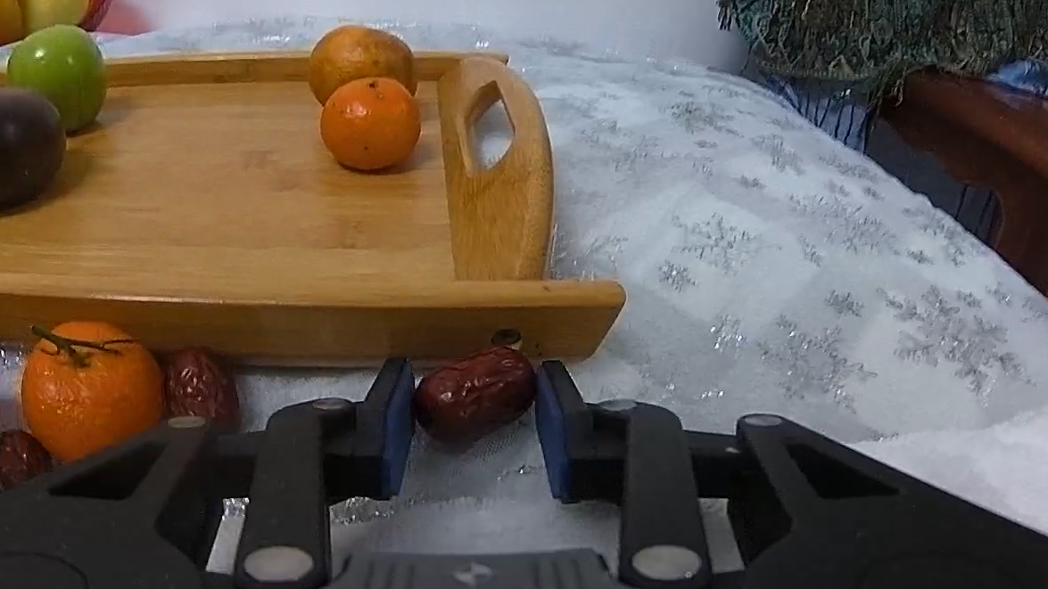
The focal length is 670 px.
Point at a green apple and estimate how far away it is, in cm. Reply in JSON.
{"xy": [58, 74], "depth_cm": 28.3}
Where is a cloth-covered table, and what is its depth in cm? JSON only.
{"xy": [796, 270], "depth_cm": 25.0}
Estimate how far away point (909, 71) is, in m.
0.585
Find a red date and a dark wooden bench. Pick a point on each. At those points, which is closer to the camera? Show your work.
Red date: pixel (477, 392), depth ≈ 13.7 cm
Dark wooden bench: pixel (1037, 172), depth ≈ 40.9 cm
Depths: 13.7 < 40.9
Answer: red date
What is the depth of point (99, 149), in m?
0.288
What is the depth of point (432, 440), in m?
0.153
